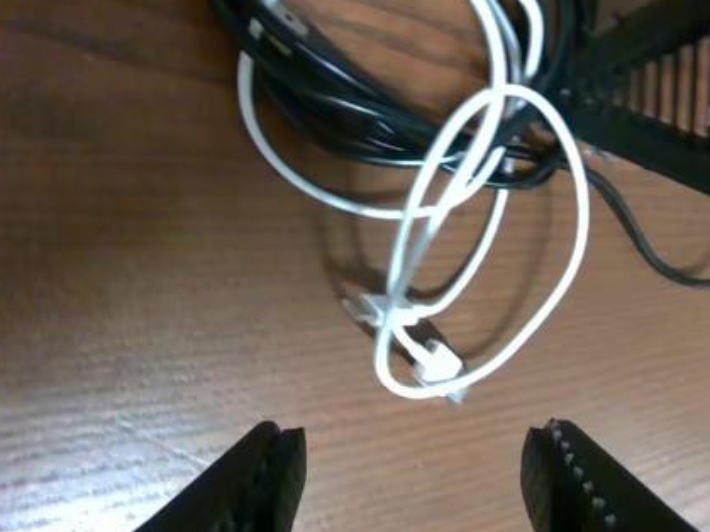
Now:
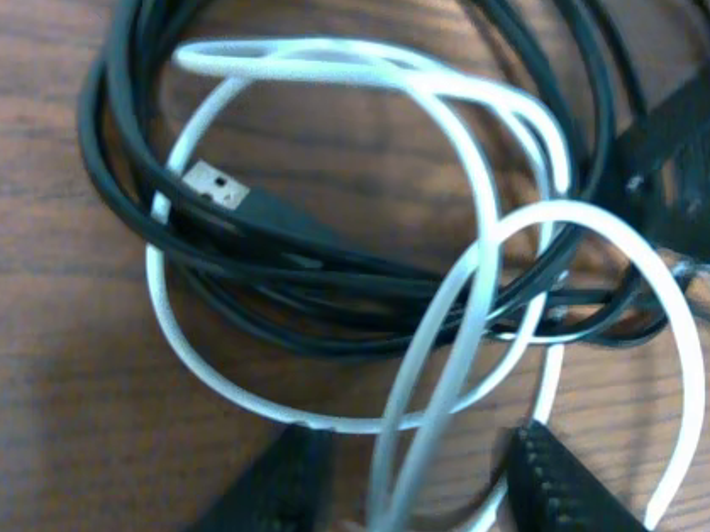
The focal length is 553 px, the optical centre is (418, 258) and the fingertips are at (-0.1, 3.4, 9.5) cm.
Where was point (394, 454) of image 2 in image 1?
[411, 233]
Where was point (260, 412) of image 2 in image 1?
[313, 195]
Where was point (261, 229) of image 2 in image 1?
[319, 58]
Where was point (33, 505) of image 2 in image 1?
[170, 235]
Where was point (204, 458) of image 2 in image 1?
[277, 223]
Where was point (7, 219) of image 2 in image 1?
[142, 26]
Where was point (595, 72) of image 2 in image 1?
out of view
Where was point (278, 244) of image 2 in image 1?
[330, 72]
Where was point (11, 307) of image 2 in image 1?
[147, 96]
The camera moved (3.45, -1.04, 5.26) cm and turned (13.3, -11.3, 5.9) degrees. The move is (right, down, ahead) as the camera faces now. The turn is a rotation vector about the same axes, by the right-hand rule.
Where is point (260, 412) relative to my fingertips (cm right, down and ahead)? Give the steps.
Match in image 1: (313, 195)
Lens distortion: small
Without the rotation = (313, 195) rotated by (-13.3, 11.3, -5.9) degrees = (424, 330)
Parallax in x = 424 - 260 = 164 px
Pixels from centre = 424 - 418 = 6 px
Depth = (focal length * move right - pixels from centre * move ahead) / parallax = (553 * 3.45 - 6 * 5.26) / 164 = (1907.85 - 31.56) / 164 = 1876.29 / 164 = 11.4 cm
Right of the camera = (x - centre x) * depth / focal length = (260 - 418) * 11.4 / 553 = -3.3 cm
Down from the camera = (y - centre y) * depth / focal length = (412 - 258) * 11.4 / 553 = 3.2 cm
From the fingertips = (right, down, depth) - fingertips = (-3.3, 3.2, 11.4) - (-0.1, 3.4, 9.5) = (-3.2, -0.2, 1.9) cm
Between the fingers? no
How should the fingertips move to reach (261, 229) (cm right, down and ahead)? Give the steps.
Match in image 1: (319, 58)
Lens distortion: small
Without the rotation = (319, 58) rotated by (-13.3, 11.3, -5.9) degrees = (419, 201)
Parallax in x = 419 - 261 = 158 px
Pixels from centre = 419 - 418 = 1 px
Depth = (focal length * move right - pixels from centre * move ahead) / parallax = (553 * 3.45 - 1 * 5.26) / 158 = (1907.85 - 5.26) / 158 = 1902.59 / 158 = 12.0 cm
Right of the camera = (x - centre x) * depth / focal length = (261 - 418) * 12.0 / 553 = -3.4 cm
Down from the camera = (y - centre y) * depth / focal length = (229 - 258) * 12.0 / 553 = -0.6 cm
From the fingertips = (right, down, depth) - fingertips = (-3.4, -0.6, 12.0) - (-0.1, 3.4, 9.5) = (-3.3, -4.0, 2.5) cm
Between the fingers? no
